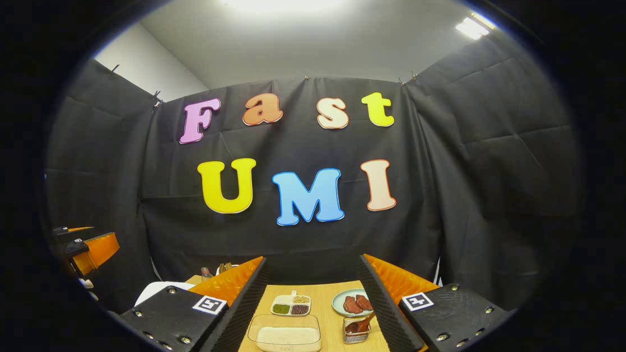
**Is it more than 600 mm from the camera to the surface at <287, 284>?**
Yes.

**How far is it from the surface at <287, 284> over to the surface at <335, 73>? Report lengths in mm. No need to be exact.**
2616 mm.

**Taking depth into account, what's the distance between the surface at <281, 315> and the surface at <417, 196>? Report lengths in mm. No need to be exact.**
970 mm.

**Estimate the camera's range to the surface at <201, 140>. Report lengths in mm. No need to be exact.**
844 mm.

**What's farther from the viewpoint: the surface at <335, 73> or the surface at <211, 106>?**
The surface at <335, 73>.

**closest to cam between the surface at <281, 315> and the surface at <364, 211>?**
The surface at <281, 315>.

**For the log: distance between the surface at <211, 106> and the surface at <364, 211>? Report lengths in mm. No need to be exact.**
1108 mm.

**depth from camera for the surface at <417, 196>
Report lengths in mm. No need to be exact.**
920 mm.

